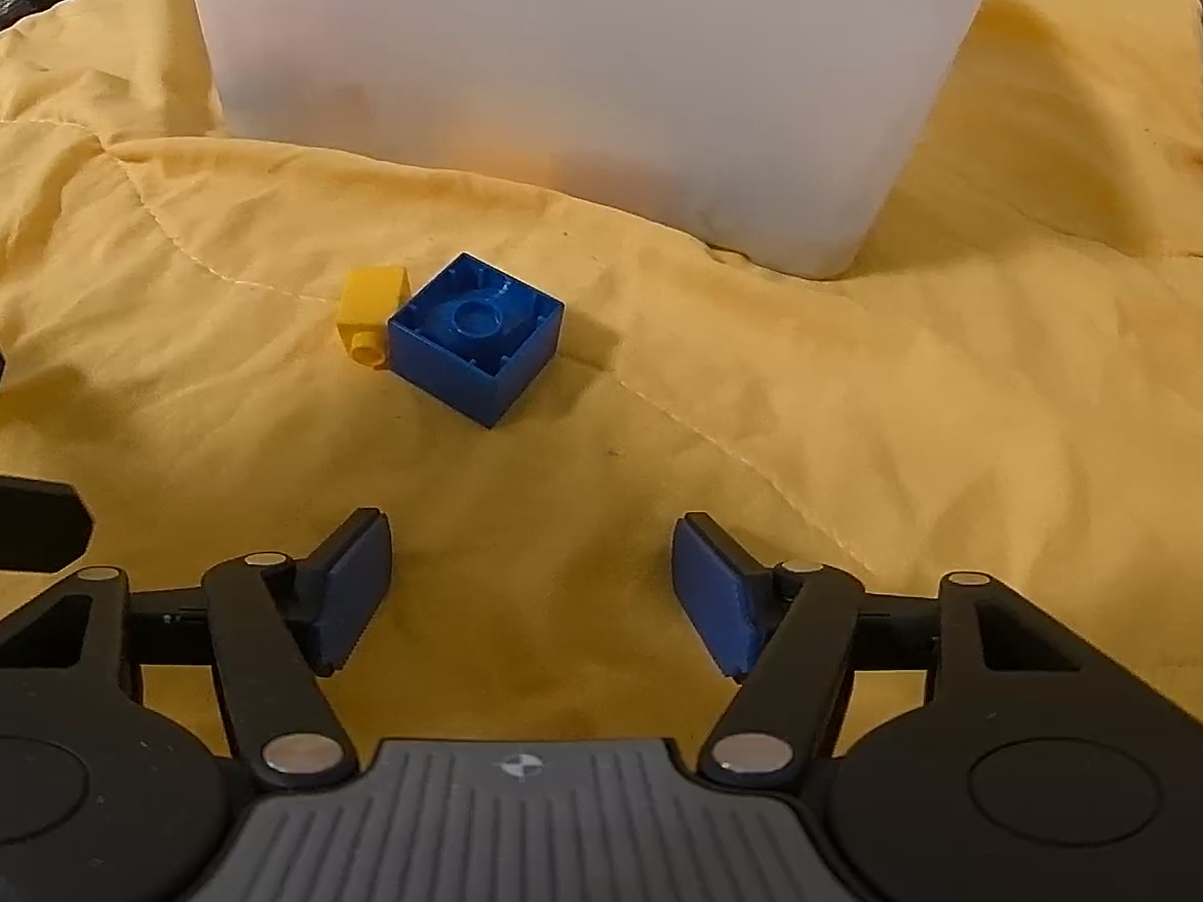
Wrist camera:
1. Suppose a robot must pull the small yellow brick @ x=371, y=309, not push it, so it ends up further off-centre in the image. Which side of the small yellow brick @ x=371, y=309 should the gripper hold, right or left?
left
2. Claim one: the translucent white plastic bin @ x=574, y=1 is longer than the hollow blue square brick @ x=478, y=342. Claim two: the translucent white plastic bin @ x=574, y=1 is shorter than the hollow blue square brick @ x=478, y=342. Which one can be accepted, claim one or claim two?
claim one
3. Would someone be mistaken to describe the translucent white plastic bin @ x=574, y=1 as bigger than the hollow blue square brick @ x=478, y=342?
no
